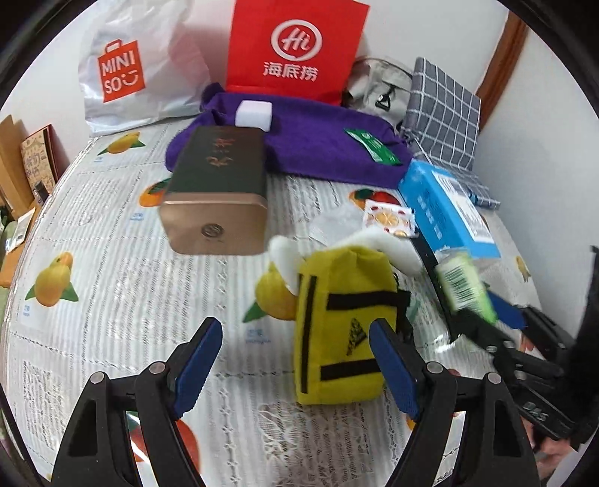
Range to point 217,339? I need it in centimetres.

Depth: 10.4 cm.

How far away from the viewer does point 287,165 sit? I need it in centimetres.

It's about 25.0 cm away.

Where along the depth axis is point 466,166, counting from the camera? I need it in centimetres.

The depth is 43.7 cm.

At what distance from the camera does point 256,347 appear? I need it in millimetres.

Somewhere near 157 mm.

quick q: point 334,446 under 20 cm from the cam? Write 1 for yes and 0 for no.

1

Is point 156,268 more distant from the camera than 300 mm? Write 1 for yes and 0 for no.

0

